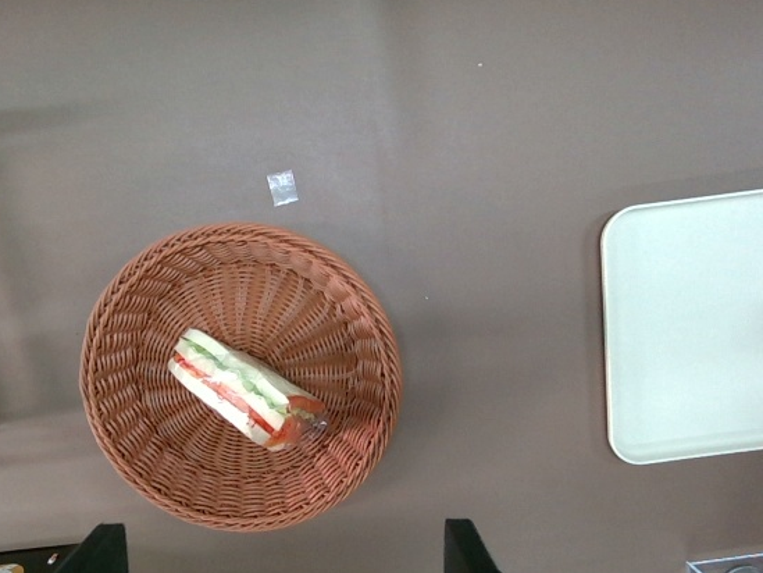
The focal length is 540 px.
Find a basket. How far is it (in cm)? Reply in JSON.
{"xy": [235, 512], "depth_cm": 52.9}
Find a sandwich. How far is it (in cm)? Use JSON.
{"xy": [243, 390], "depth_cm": 45.2}
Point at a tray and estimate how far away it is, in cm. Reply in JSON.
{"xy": [692, 340], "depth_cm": 54.1}
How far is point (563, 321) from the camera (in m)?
0.54
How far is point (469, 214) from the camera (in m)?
0.53
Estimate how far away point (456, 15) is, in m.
0.50
